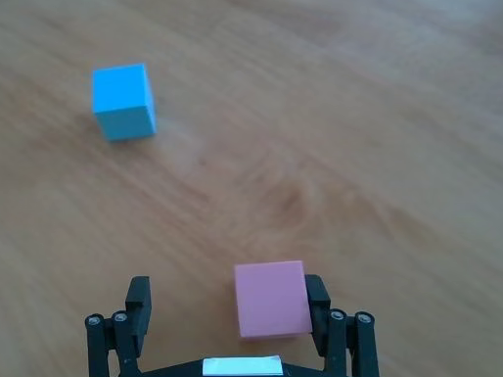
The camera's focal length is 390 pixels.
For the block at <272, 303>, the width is 1.2 inches.
